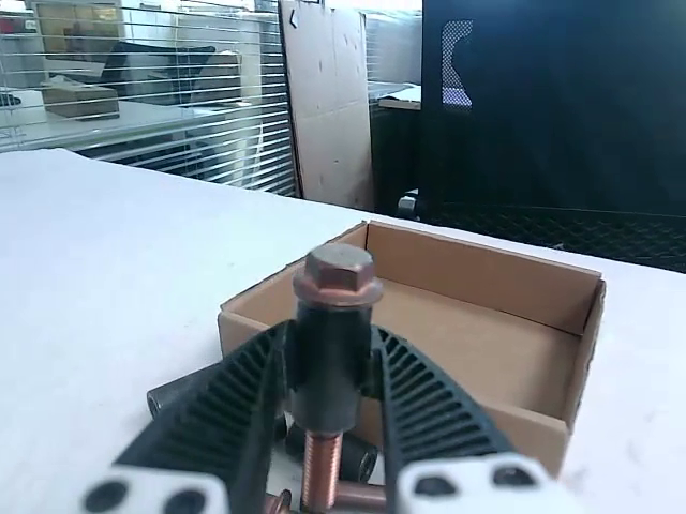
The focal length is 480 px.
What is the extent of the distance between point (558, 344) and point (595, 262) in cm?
15.2

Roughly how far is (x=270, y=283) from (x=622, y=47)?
534 millimetres

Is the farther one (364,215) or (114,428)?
(364,215)

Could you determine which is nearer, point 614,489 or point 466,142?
point 614,489

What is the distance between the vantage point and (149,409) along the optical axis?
22.9 centimetres

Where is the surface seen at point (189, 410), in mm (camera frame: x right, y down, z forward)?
(-32, 30, 95)

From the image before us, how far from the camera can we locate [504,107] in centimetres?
63.3

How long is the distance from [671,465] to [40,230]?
503 mm

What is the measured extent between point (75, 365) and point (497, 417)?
0.224m

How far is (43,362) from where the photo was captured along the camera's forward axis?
0.882 ft

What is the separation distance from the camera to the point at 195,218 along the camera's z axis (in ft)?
1.581

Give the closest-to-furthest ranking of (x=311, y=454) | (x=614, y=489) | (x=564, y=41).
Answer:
(x=311, y=454)
(x=614, y=489)
(x=564, y=41)

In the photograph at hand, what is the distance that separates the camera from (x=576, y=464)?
0.214 meters

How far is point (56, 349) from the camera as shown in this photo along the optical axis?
28.0 centimetres

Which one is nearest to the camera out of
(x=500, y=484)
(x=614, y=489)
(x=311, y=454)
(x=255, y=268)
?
(x=500, y=484)

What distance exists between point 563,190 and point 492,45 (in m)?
0.208

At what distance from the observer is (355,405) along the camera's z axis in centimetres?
12.8

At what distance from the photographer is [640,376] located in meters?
0.273

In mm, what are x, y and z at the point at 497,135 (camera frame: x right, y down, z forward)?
(194, -164, 649)

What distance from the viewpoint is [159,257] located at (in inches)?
15.58

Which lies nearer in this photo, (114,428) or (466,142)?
(114,428)

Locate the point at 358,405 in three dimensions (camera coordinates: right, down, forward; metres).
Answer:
(0.001, 0.040, 0.130)

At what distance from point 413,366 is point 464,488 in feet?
0.120
